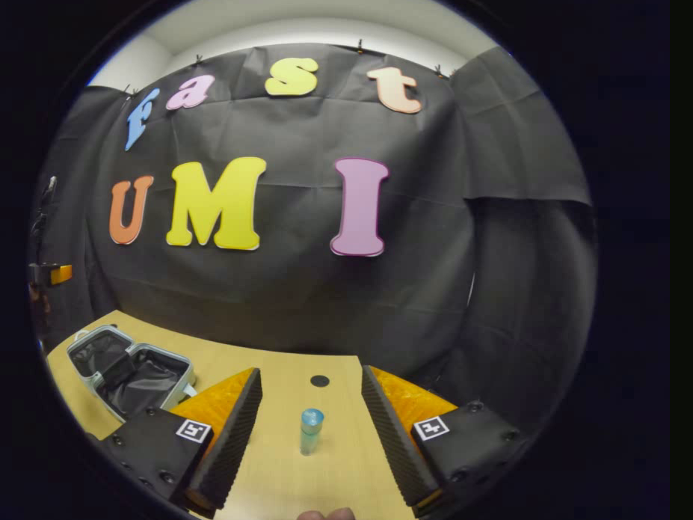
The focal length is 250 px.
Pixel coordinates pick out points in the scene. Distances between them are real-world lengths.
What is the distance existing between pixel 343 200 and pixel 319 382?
60.7cm

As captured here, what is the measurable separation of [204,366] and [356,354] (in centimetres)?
52.0

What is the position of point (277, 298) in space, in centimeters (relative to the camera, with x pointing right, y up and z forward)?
(-21.7, -13.8, 75.1)

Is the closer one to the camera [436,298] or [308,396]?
[308,396]

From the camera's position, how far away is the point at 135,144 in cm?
62.0

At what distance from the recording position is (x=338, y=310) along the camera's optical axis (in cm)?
77.8

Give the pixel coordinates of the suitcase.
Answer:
(131, 370)

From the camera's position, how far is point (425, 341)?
0.832 meters

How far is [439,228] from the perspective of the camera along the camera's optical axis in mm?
785

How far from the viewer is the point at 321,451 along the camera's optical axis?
13.60 inches

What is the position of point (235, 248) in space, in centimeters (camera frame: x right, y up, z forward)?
(-34.9, 4.7, 72.2)

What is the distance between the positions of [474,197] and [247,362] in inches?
39.23

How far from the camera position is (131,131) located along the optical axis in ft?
2.019

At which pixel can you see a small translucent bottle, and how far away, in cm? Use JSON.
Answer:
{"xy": [311, 432], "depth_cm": 29.7}

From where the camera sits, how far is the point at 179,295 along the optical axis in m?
0.722

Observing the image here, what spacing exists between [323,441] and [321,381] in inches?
9.62

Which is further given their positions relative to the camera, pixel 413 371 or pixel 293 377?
pixel 413 371

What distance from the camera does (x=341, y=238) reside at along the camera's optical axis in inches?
28.94
